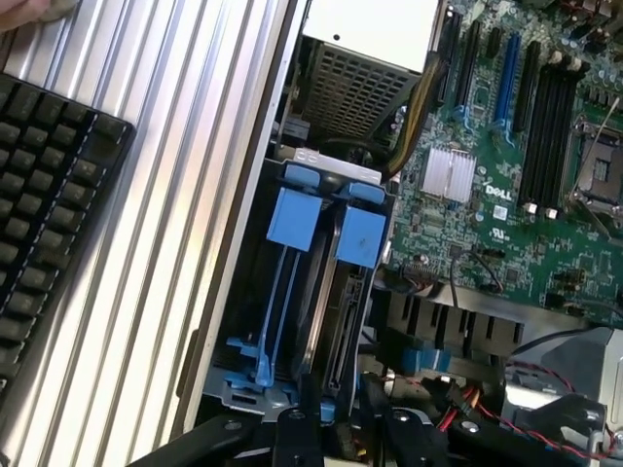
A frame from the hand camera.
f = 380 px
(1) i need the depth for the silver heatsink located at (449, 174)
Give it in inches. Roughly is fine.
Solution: 13
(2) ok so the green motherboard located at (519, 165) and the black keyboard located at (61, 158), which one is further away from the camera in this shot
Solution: green motherboard
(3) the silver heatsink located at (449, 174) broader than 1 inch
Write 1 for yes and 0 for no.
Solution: 1
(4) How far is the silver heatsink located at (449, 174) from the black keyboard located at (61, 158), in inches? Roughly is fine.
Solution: 12
